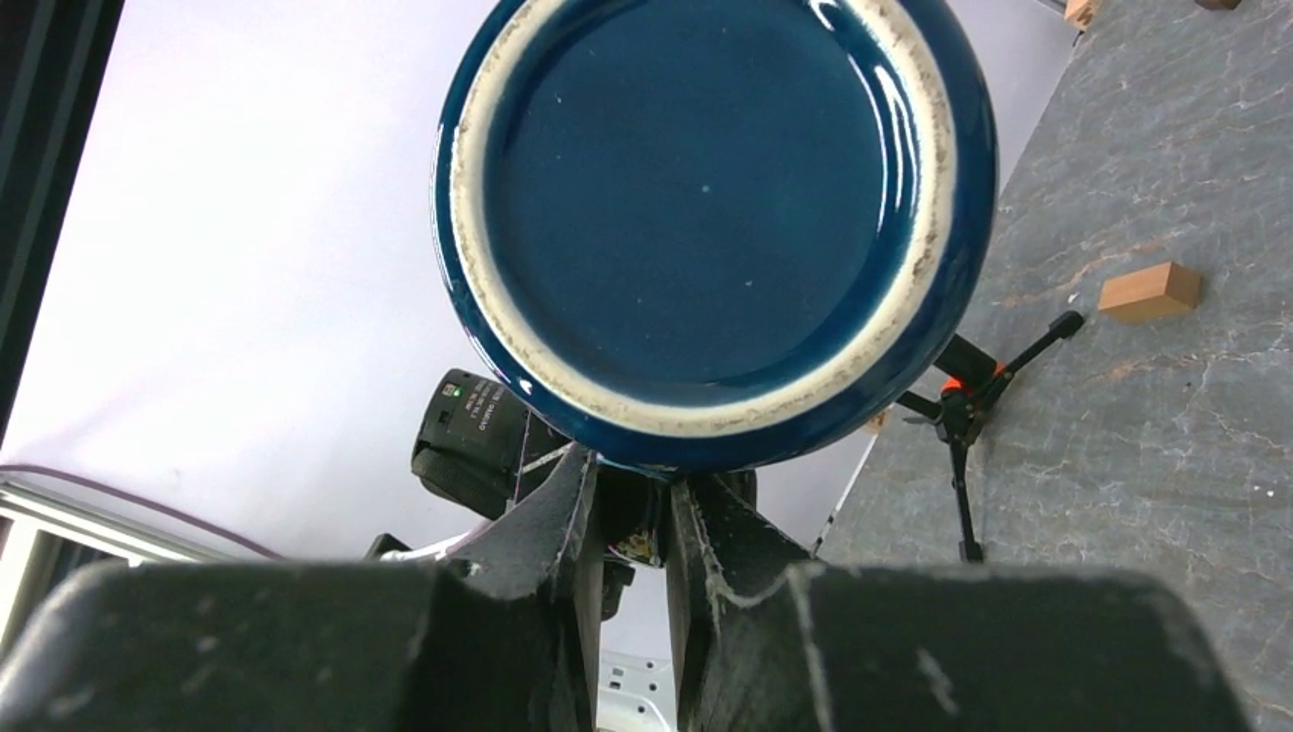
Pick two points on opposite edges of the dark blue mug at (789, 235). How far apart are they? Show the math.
Actual span ≈ 7.9 cm
Edges: (436, 235), (988, 235)
Apparent span = 988 - 436 = 552 px
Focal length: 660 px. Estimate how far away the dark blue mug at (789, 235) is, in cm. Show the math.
Depth = focal length · actual span / apparent span = 660 · 7.9 / 552 = 9.4 cm
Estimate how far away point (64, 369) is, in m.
0.757
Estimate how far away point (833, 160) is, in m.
0.095
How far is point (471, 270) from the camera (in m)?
0.098
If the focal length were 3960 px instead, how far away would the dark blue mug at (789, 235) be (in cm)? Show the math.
Depth = focal length · actual span / apparent span = 3960 · 7.9 / 552 = 56.7 cm
